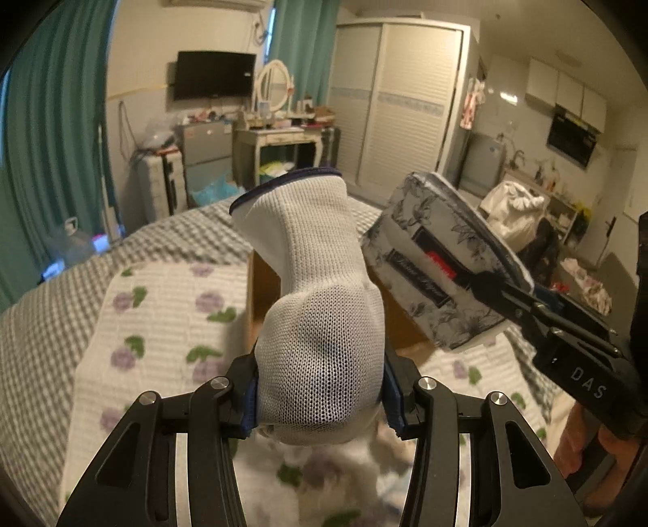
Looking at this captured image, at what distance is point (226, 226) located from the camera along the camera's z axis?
53.7 cm

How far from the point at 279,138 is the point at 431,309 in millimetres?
2081

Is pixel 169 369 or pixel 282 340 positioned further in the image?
pixel 169 369

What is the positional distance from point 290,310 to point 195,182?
183.8 centimetres

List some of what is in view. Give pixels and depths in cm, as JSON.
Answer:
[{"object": "white sock", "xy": [316, 308], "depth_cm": 7.6}, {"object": "flowered quilt", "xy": [162, 316], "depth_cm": 31.7}]

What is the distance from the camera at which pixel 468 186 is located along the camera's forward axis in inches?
107.03

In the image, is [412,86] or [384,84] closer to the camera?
[412,86]

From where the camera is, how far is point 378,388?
82 mm

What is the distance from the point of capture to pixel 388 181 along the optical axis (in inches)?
91.58

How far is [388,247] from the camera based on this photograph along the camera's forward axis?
0.528ft

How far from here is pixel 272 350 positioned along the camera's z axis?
78 millimetres

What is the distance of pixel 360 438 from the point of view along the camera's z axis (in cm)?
25.3

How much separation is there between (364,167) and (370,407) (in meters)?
2.67

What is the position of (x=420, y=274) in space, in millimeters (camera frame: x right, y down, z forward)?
(63, 1, 151)

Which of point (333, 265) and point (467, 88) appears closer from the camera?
point (333, 265)

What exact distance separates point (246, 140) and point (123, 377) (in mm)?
1992

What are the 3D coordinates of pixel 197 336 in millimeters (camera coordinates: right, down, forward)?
(-176, 90, 317)

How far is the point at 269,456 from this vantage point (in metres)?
0.22
